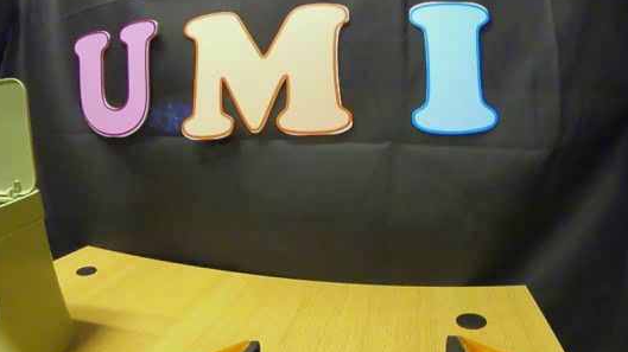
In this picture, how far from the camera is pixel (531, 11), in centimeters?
66.2 cm

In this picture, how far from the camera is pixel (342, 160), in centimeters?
78.9 cm

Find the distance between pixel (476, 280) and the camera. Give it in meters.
0.769 m

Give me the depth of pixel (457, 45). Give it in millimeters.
709 mm

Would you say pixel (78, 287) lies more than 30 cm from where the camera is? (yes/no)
yes

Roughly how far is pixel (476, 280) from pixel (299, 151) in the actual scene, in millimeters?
514 mm

